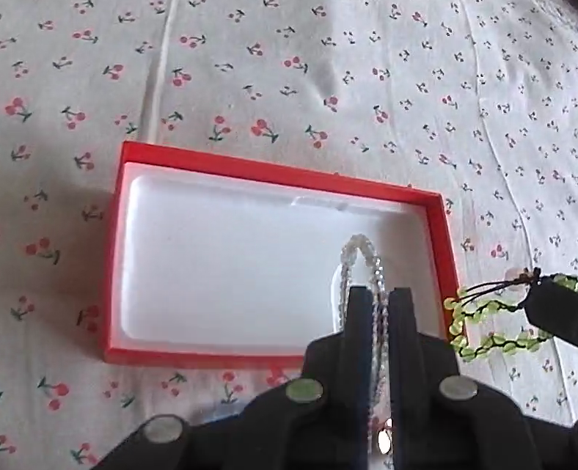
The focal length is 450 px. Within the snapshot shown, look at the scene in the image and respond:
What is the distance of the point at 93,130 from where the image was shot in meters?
0.24

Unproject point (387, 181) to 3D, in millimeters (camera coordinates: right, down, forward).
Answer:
(68, -37, 305)

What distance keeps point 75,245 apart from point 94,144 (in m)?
0.06

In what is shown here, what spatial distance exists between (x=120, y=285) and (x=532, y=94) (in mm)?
455

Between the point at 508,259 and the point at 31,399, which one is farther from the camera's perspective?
the point at 508,259

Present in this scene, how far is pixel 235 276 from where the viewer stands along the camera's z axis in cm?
21.4

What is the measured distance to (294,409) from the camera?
0.08 m

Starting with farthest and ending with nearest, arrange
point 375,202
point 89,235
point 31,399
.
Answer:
point 375,202 → point 89,235 → point 31,399

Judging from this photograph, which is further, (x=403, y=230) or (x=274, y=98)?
(x=274, y=98)

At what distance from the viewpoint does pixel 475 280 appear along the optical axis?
12.35 inches

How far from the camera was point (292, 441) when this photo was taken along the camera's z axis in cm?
7.4

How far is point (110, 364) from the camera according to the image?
205 millimetres

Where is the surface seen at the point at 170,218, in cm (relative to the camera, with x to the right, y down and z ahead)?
(-5.6, -0.7, 20.9)

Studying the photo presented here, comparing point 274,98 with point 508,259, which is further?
point 508,259

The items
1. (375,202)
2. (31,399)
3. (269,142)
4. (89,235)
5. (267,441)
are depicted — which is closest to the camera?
(267,441)

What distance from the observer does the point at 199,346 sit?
0.635ft

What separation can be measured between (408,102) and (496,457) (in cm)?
34.3

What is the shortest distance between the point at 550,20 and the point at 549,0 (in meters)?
0.17

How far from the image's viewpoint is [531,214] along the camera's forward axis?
361 mm

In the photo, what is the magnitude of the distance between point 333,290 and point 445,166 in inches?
6.67

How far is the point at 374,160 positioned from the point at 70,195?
198mm

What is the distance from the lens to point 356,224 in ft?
0.81

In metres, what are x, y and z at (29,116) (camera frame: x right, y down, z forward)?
(-0.155, -0.063, 0.227)
